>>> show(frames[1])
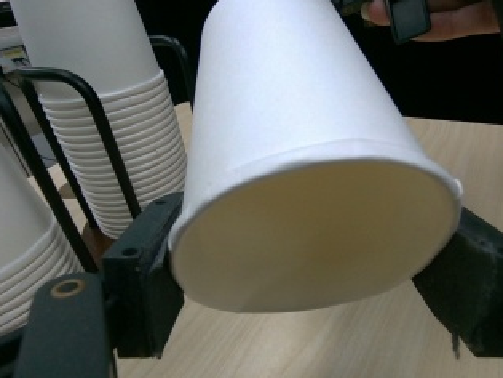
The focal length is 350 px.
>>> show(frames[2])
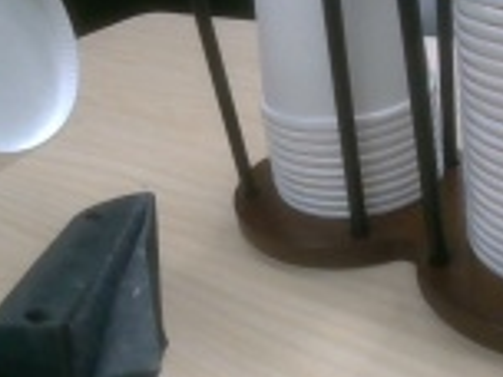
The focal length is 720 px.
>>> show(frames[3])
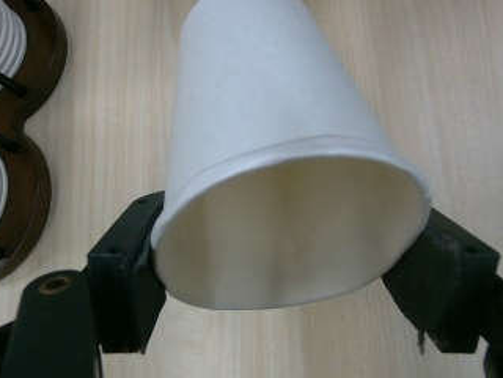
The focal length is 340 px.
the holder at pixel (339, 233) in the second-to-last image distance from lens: 11.4 inches
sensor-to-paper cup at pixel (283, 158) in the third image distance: 2.1 inches
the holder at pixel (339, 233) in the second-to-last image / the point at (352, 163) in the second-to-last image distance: 1.4 inches
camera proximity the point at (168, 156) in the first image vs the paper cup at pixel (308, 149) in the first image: the paper cup at pixel (308, 149) in the first image
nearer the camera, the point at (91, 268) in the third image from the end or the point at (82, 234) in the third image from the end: the point at (91, 268) in the third image from the end
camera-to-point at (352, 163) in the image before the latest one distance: 10.6 inches
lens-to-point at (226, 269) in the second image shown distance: 12.0 inches
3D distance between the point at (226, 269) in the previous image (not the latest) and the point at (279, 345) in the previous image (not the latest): 2.2 inches
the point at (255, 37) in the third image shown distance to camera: 3.0 inches
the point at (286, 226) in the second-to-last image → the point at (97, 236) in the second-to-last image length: 8.5 inches
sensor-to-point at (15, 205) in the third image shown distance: 7.8 inches
